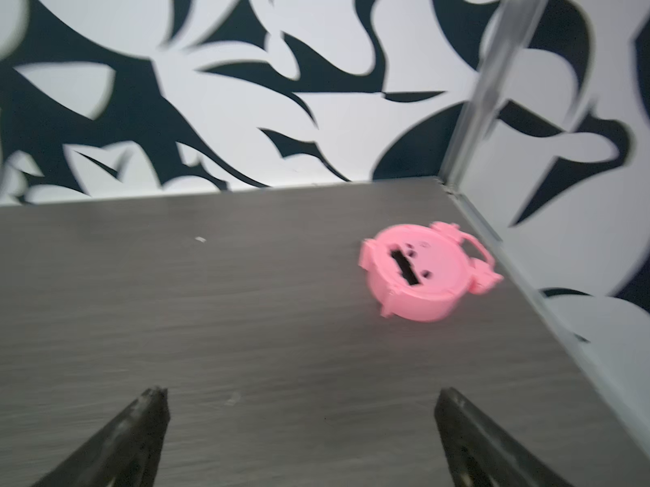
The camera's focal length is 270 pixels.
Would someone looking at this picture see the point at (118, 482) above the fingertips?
No.
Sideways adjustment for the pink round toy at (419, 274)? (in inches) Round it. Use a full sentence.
The lateral move that lines the hand up with the pink round toy at (419, 274) is 4 inches to the right.
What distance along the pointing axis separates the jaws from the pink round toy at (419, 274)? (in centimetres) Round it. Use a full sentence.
The approach-axis offset between the TCP and the pink round toy at (419, 274) is 18 centimetres.
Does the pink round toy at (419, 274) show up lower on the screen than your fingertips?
No.
